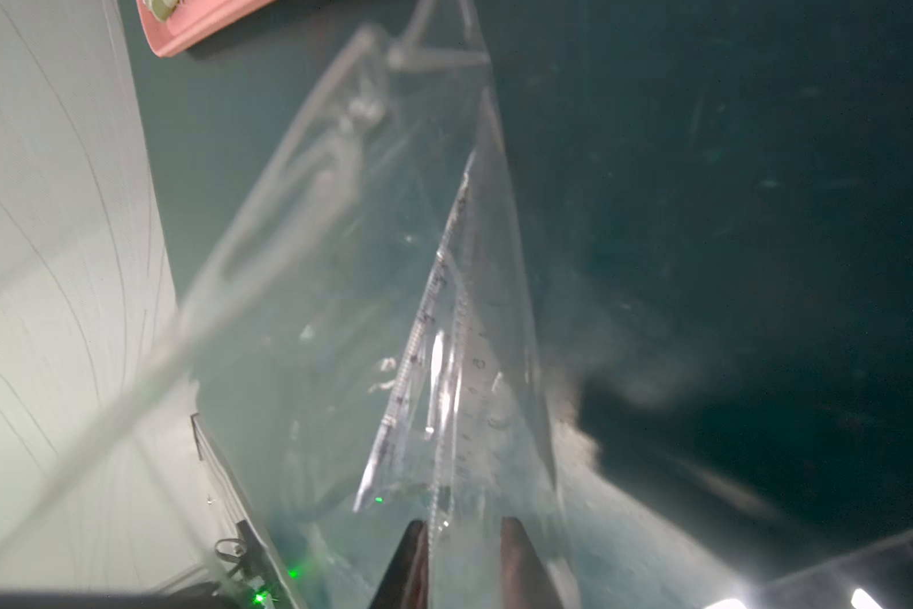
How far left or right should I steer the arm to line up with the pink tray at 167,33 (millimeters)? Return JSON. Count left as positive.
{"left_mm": 194}
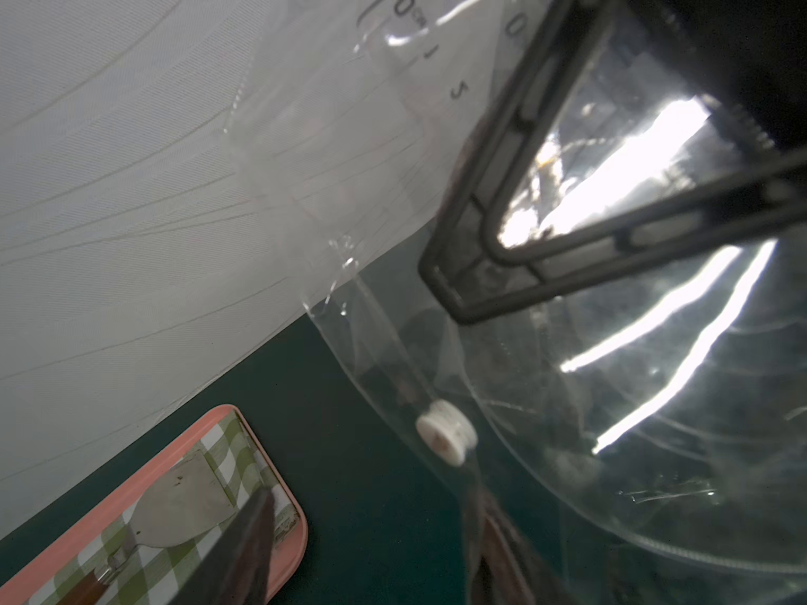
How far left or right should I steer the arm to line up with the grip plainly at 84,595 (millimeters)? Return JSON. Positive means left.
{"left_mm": 251}
